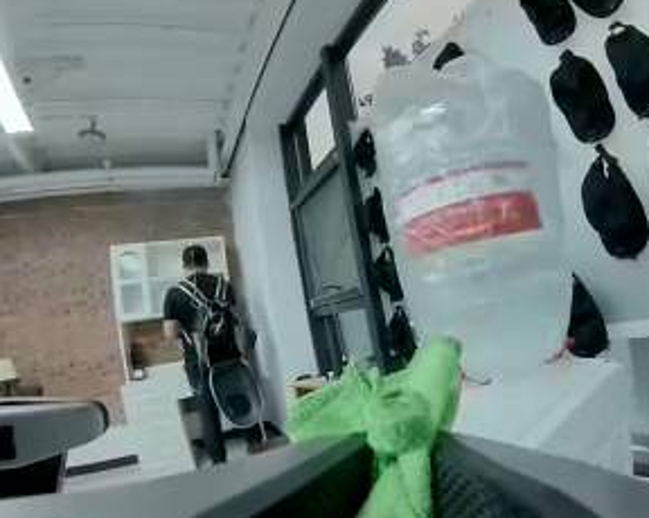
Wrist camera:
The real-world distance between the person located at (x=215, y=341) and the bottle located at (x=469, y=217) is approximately 2337 millimetres.
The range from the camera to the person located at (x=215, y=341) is 2428 millimetres.
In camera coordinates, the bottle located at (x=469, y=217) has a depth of 404 millimetres.
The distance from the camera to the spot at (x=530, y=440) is 280 millimetres.
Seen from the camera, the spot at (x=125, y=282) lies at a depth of 2912 millimetres.
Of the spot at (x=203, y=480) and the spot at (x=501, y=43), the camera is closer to the spot at (x=203, y=480).
